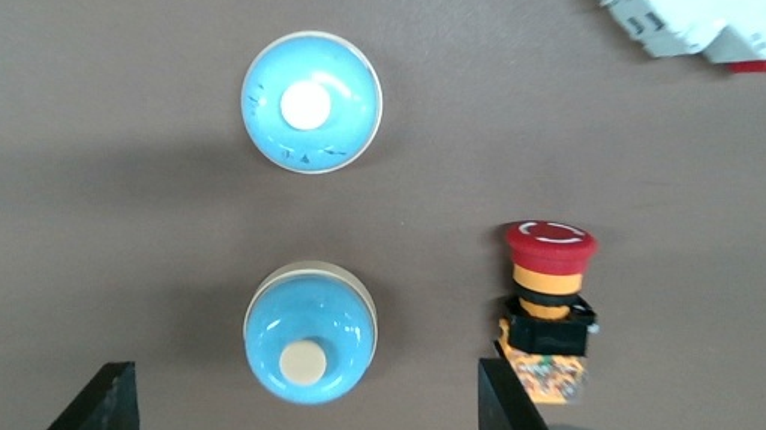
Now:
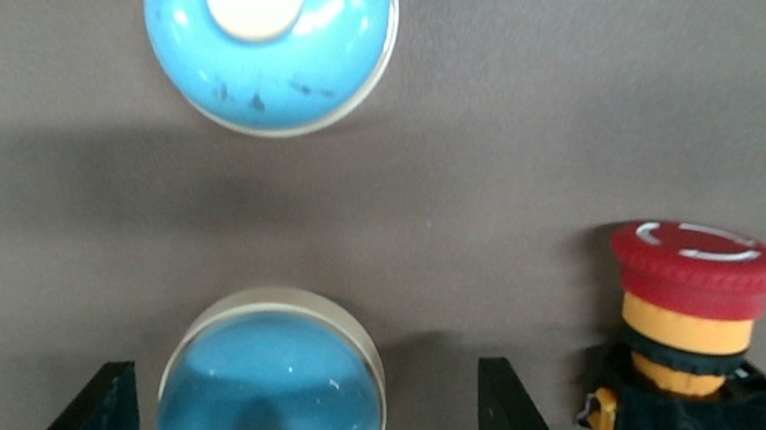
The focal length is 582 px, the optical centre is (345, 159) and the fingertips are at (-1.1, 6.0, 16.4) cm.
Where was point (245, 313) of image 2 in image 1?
[296, 274]
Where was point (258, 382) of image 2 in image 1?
[305, 311]
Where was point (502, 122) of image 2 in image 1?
[445, 162]
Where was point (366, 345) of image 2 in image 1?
[365, 294]
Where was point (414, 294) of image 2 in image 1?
[394, 264]
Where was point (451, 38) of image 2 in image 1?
[414, 114]
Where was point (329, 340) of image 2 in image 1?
[344, 291]
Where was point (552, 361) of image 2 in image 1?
[477, 306]
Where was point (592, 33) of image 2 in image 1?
[497, 110]
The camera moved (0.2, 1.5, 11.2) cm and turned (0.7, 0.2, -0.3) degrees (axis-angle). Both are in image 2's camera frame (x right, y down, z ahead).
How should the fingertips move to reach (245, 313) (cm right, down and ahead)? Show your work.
Match in image 1: (296, 274)
Lens distortion: small
With the camera's turn undone = (296, 274) rotated by (-0.7, -0.2, 0.3) degrees = (293, 281)
Disparity in x = 293 - 245 = 48 px
Pixels from centre = 293 - 345 = -52 px
Depth = (focal length * move right - pixels from centre * move ahead) / disparity = (582 * 0.2 - (-52) * 11.2) / 48 = (116.4 - (-582.4)) / 48 = 698.8 / 48 = 14.6 cm
Right of the camera = (x - centre x) * depth / focal length = (245 - 345) * 14.6 / 582 = -2.5 cm
Down from the camera = (y - centre y) * depth / focal length = (313 - 159) * 14.6 / 582 = 3.9 cm
From the fingertips = (right, down, depth) - fingertips = (-2.5, 3.9, 14.6) - (-1.1, 6.0, 16.4) = (-1.4, -2.1, -1.8) cm
Would the fingertips close on that exact spot? no
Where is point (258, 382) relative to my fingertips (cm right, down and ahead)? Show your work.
Match in image 1: (305, 311)
Lens distortion: small
With the camera's turn undone = (305, 311) rotated by (-0.7, -0.2, 0.3) degrees = (302, 318)
Disparity in y = 318 - 382 = -64 px
Pixels from centre = 318 - 159 = 159 px
Depth = (focal length * move down - pixels from centre * move ahead) / disparity = (582 * 1.5 - 159 * 11.2) / (-64) = (873 - 1780.8) / (-64) = -907.8 / (-64) = 14.2 cm
Right of the camera = (x - centre x) * depth / focal length = (258 - 345) * 14.2 / 582 = -2.1 cm
Down from the camera = (y - centre y) * depth / focal length = (382 - 159) * 14.2 / 582 = 5.4 cm
From the fingertips = (right, down, depth) - fingertips = (-2.1, 5.4, 14.2) - (-1.1, 6.0, 16.4) = (-1.0, -0.6, -2.2) cm
Would the fingertips close on that exact spot? yes
